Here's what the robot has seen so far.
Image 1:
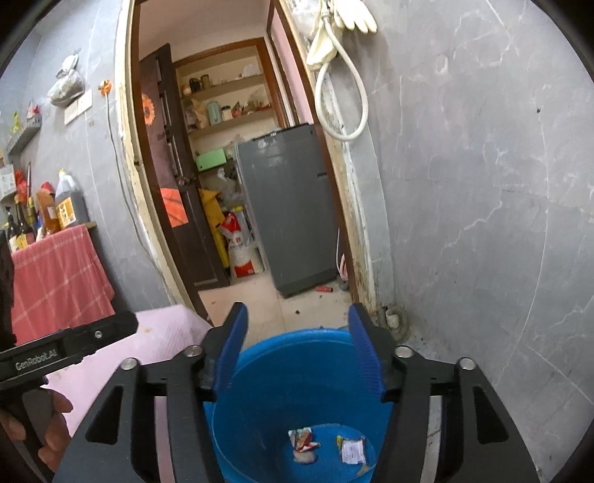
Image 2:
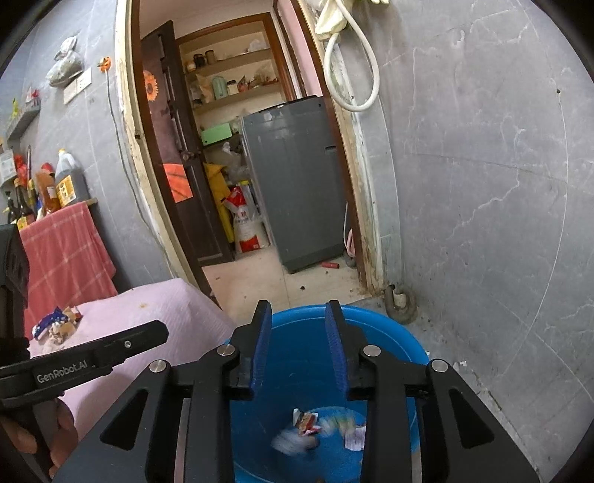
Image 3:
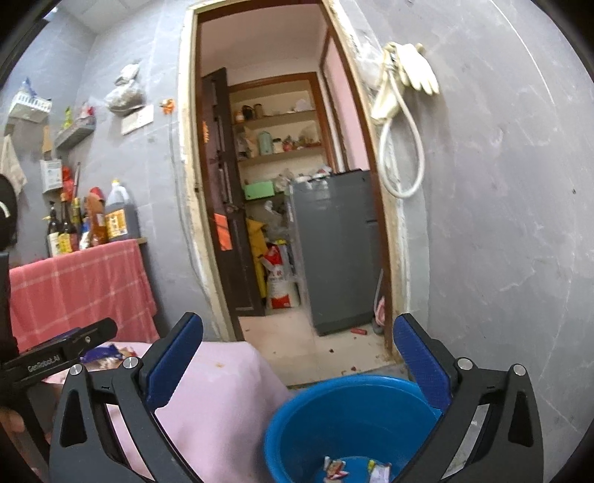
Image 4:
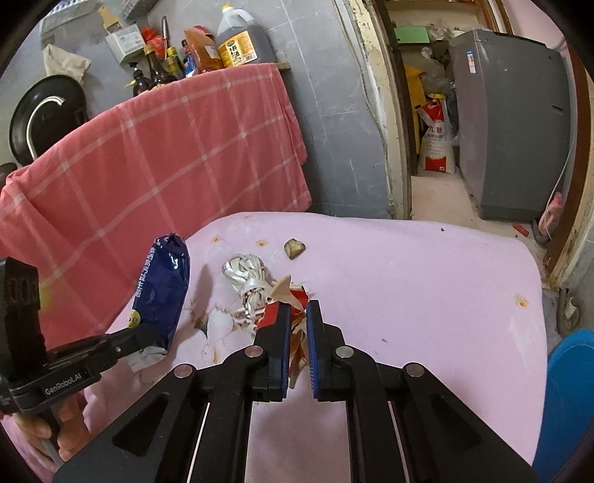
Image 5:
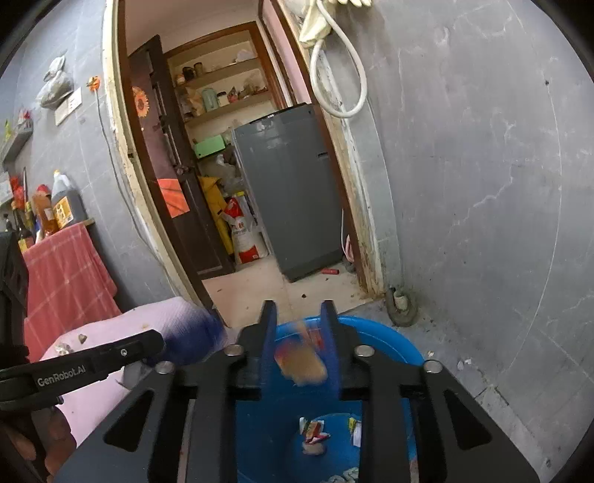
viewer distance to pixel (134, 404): 1.8 inches
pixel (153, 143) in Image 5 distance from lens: 47.9 inches
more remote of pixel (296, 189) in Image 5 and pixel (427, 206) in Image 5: pixel (296, 189) in Image 5
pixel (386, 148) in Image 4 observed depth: 20.9 inches
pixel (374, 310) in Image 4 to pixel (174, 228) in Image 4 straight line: 12.4 inches
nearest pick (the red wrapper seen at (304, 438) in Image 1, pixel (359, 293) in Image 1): the red wrapper seen at (304, 438) in Image 1
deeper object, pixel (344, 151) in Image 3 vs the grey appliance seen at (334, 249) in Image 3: pixel (344, 151) in Image 3
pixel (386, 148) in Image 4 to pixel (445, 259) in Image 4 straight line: 18.4 inches
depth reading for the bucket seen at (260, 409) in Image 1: 12.6 inches
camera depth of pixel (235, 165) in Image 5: 61.1 inches
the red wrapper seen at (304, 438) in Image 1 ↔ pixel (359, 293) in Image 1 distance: 26.1 inches
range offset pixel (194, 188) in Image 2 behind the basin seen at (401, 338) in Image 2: 45.0 inches
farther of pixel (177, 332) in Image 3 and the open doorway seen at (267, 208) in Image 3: the open doorway seen at (267, 208) in Image 3
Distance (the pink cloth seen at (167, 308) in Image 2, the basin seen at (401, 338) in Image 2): 12.1 inches
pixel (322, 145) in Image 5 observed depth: 40.7 inches
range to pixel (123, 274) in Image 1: 27.0 inches
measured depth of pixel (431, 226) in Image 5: 22.6 inches
